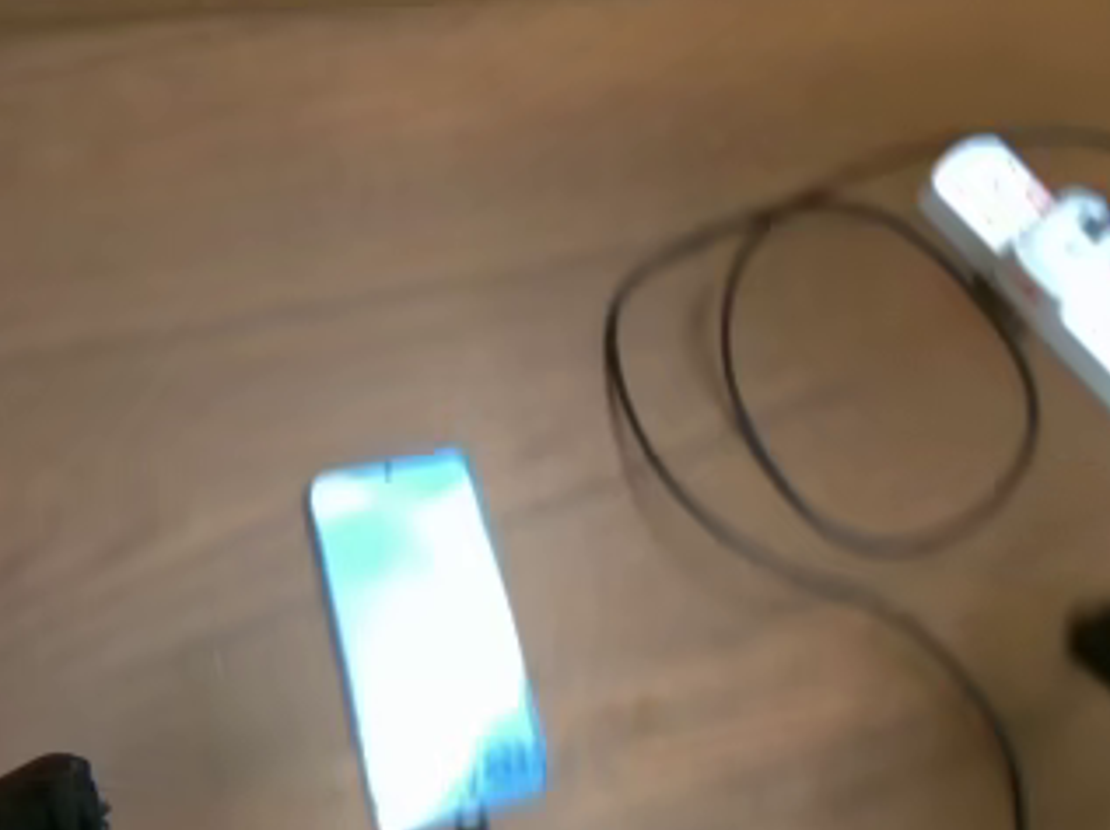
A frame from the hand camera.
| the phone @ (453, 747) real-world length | 15.8 cm |
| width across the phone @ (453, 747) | 7.4 cm |
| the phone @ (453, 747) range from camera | 49.2 cm |
